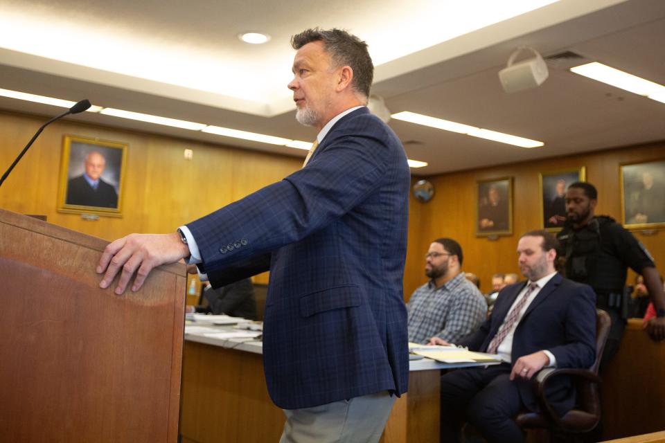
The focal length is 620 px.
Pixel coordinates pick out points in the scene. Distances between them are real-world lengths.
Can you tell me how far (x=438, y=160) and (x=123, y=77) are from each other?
5.41m

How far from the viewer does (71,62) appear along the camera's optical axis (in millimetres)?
6215

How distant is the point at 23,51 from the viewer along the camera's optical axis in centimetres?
612

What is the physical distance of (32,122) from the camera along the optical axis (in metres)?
7.91

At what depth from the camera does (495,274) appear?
9883 mm

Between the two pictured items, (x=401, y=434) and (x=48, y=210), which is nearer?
(x=401, y=434)

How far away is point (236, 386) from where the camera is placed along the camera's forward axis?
321 cm

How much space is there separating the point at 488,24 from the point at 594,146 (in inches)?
172

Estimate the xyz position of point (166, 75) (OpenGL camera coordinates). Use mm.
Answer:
(-1859, 1634, -6910)

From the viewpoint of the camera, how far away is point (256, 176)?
32.0 feet

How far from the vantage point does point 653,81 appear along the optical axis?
5973mm

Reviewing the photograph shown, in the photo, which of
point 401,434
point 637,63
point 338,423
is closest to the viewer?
point 338,423

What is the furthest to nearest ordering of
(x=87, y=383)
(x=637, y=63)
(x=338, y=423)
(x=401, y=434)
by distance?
(x=637, y=63) → (x=401, y=434) → (x=338, y=423) → (x=87, y=383)

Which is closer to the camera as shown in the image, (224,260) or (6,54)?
(224,260)

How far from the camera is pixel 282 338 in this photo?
4.31 ft

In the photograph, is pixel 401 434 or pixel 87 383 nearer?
pixel 87 383

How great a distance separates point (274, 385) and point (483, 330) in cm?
259

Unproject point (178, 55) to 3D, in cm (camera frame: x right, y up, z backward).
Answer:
(-165, 179, -661)

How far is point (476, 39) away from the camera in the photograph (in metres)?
5.05

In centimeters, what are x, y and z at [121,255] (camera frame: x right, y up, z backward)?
(-33, -5, -96)

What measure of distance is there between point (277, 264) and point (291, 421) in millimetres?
356

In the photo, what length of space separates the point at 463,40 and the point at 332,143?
419 centimetres

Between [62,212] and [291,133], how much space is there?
10.4 feet
